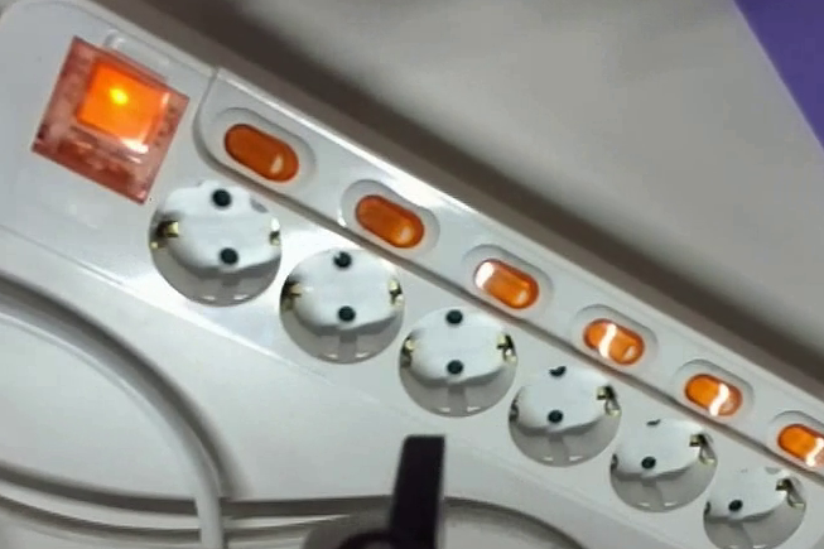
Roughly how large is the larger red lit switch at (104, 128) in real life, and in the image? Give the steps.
True size ≈ 3.6 cm
Edges: (84, 176), (134, 62)
Size in pixels = √((134 − 84)² + (176 − 62)²) = 124 px
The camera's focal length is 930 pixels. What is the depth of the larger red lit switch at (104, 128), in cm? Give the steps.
Distance = focal length × true size / size in pixels = 930 × 3.6 / 124 = 27.0 cm
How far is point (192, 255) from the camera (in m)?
0.297
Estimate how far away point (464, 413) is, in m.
0.317
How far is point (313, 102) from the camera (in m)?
0.282
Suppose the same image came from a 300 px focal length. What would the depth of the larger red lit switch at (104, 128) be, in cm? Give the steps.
Distance = focal length × true size / size in pixels = 300 × 3.6 / 124 = 8.7 cm
